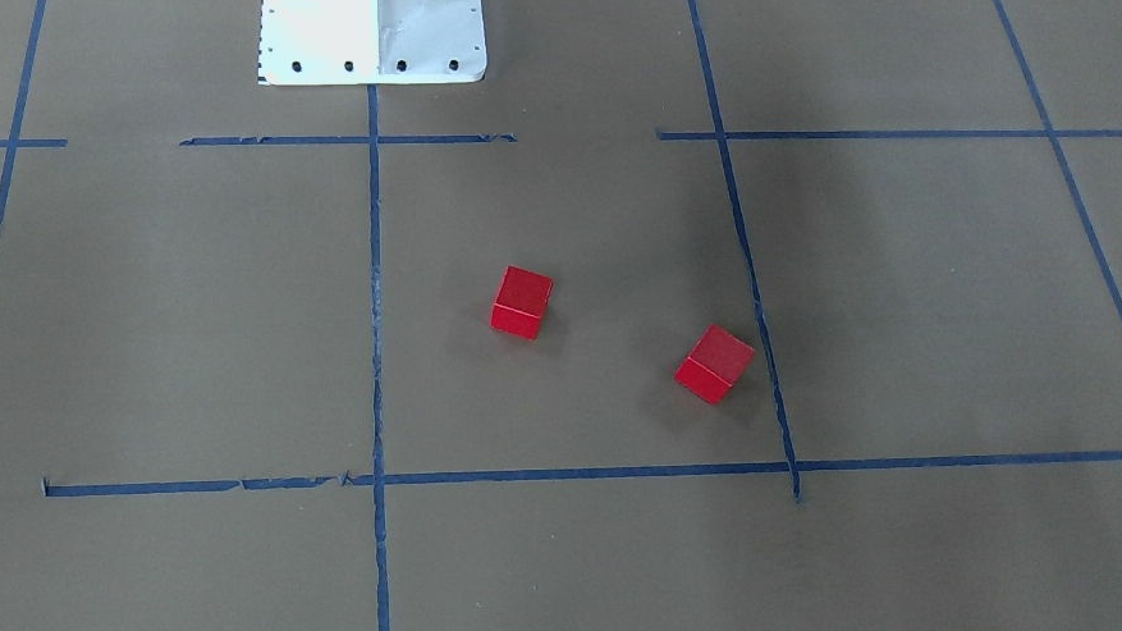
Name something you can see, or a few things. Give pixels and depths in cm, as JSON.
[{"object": "red block", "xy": [521, 303], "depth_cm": 86.3}]
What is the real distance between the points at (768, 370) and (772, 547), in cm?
18.3
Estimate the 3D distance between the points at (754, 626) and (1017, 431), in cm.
35.1
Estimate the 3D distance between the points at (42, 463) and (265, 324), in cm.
24.7
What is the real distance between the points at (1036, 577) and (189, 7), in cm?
109.2
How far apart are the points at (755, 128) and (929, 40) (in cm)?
28.5
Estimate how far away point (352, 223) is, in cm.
95.5
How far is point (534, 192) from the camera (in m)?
0.980
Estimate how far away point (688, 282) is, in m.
0.942
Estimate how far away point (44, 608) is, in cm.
77.8
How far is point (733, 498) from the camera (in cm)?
84.3
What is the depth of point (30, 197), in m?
0.950
